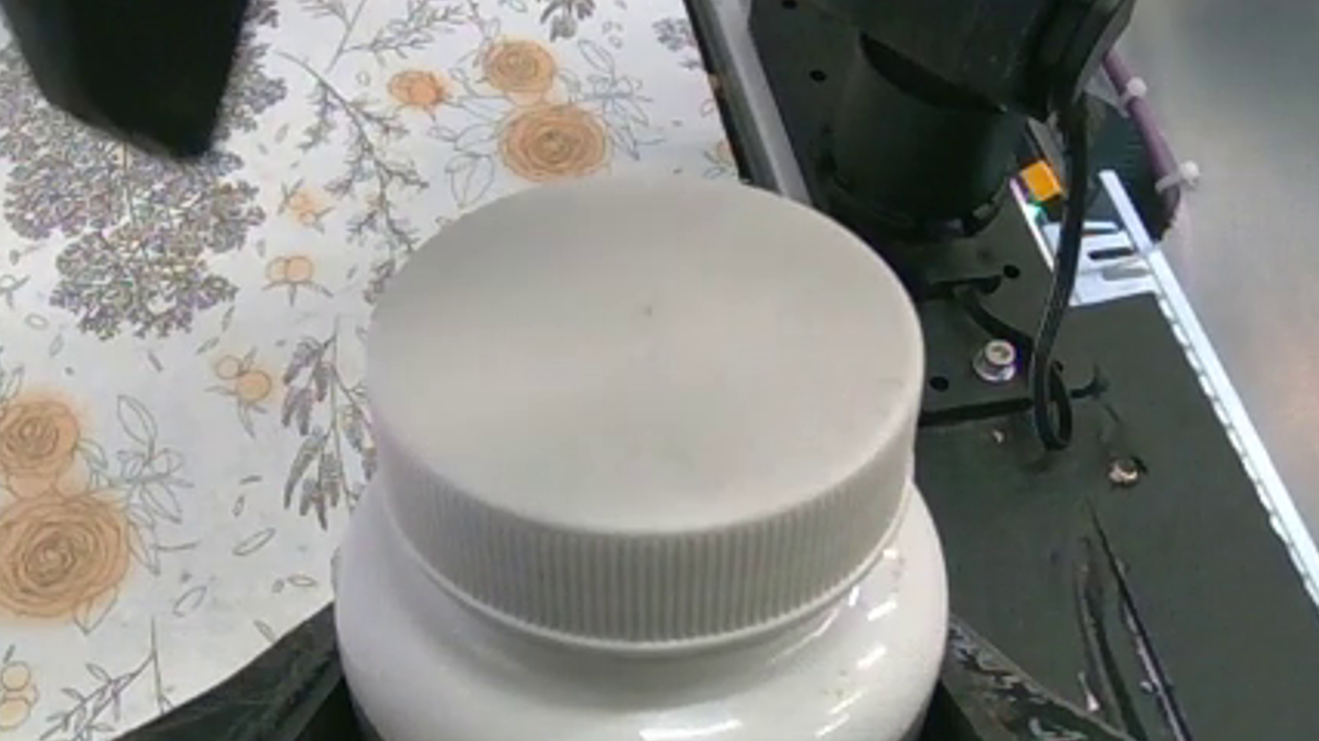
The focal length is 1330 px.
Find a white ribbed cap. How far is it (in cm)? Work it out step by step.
Pixel: (647, 350)
Edges: (375, 412), (915, 412)
Size in the image = 915 - 375 = 540 px
True size ≈ 3.5 cm
Distance = focal length * true size / size in the image = 1330 * 3.5 / 540 = 8.6 cm
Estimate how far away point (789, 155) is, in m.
0.483
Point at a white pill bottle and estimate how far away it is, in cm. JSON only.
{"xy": [637, 572], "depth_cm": 8.2}
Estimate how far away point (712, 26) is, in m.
0.524
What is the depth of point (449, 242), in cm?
9.8
